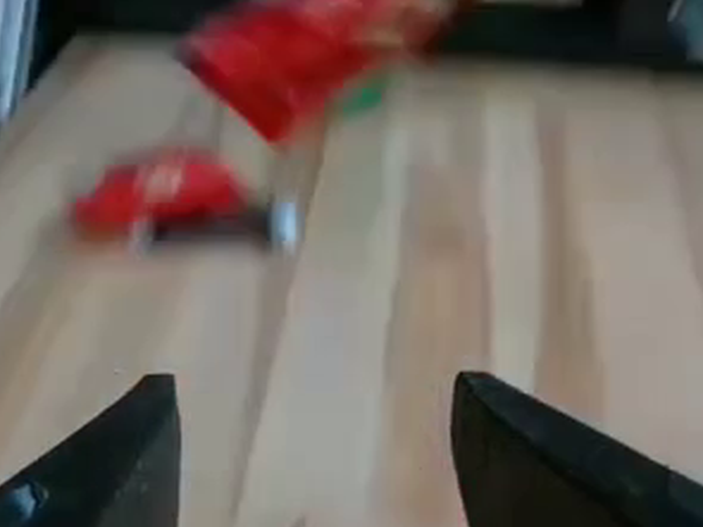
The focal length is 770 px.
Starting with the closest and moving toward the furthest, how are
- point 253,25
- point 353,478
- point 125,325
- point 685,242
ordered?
point 253,25
point 353,478
point 125,325
point 685,242

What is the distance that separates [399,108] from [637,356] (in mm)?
209

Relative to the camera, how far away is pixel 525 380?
0.315 m

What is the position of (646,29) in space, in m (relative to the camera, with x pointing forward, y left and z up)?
(0.494, -0.176, 0.141)

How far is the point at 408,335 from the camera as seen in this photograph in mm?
330

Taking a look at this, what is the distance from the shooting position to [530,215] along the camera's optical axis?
39.7cm

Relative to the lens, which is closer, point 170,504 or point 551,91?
point 170,504

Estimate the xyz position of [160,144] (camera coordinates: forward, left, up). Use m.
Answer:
(0.428, 0.107, 0.067)

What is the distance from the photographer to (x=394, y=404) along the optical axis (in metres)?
0.302

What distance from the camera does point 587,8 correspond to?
52.2cm

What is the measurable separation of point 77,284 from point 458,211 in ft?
0.616

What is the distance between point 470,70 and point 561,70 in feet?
0.187

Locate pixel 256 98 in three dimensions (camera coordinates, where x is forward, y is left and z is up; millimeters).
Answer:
(139, 17, 29)

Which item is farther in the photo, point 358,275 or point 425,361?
point 358,275

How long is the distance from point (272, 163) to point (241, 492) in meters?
0.204

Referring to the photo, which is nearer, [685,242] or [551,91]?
[685,242]

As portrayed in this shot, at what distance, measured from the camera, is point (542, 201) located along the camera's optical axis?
1.331 feet

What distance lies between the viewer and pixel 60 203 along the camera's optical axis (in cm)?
38.3

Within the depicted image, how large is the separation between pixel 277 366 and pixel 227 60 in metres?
0.192

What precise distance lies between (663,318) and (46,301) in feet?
0.878

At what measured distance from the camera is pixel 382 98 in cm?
47.6

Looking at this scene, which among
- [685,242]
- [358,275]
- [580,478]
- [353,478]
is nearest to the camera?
[580,478]

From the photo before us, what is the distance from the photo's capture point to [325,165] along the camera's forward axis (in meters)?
0.421
